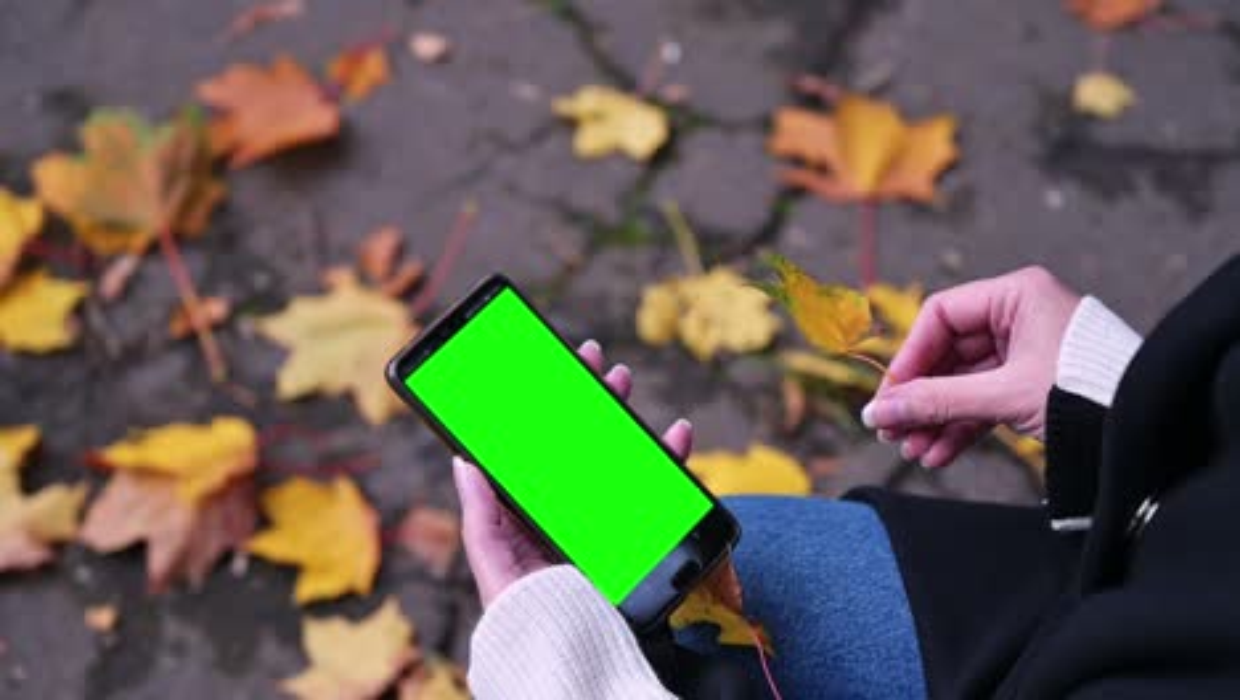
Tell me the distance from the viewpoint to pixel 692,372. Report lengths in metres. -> Pixel 692,372 lies at roughly 0.96m from the camera.
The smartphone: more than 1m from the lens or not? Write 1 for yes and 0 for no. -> 0
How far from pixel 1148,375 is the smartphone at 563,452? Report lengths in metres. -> The 3D distance between the smartphone at 563,452 and pixel 1148,375 comes to 0.23m.
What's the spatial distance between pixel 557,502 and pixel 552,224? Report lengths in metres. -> The distance from pixel 557,502 to pixel 552,224 is 0.30m.
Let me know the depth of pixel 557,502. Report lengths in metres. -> Pixel 557,502 lies at roughly 0.74m from the camera.
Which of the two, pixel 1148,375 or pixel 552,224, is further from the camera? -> For pixel 1148,375 versus pixel 552,224, the deeper object is pixel 552,224.
